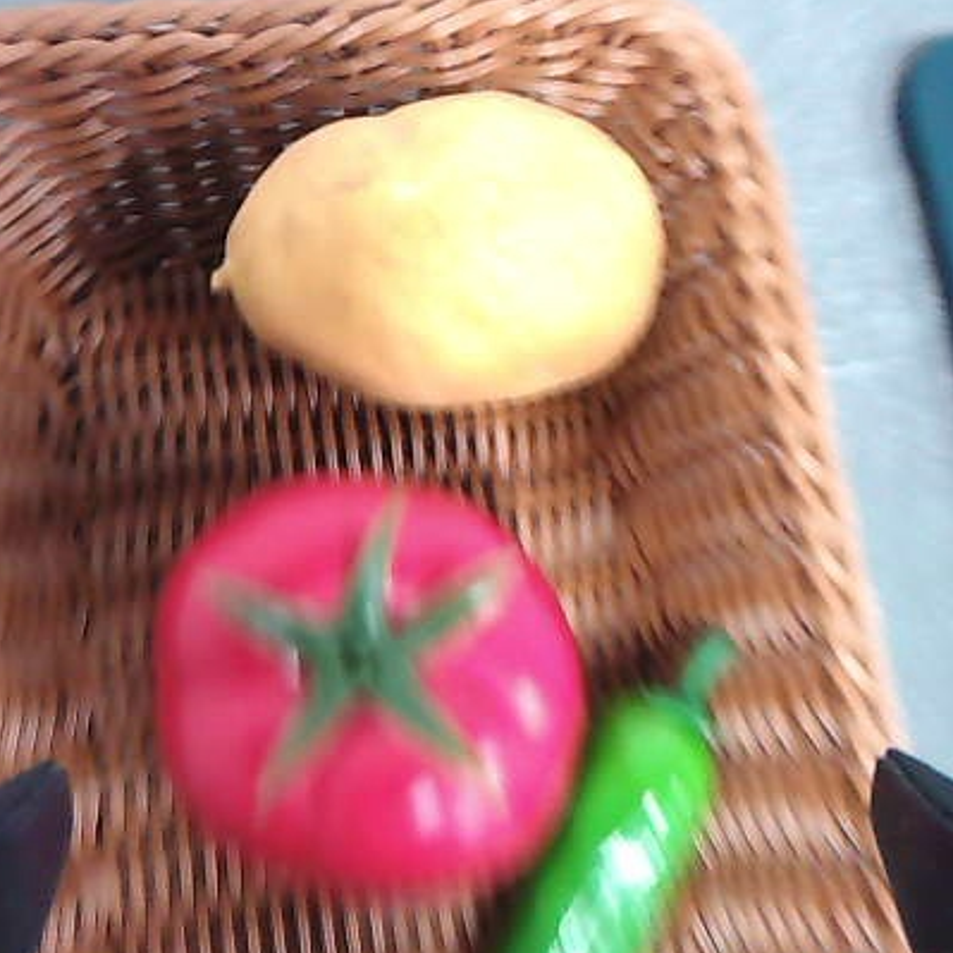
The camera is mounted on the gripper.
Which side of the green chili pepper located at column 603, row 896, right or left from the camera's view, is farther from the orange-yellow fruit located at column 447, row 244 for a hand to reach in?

right

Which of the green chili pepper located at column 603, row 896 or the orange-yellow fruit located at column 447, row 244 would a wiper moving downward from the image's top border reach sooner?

the orange-yellow fruit

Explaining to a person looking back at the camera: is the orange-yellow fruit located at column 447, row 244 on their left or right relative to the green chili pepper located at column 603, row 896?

right

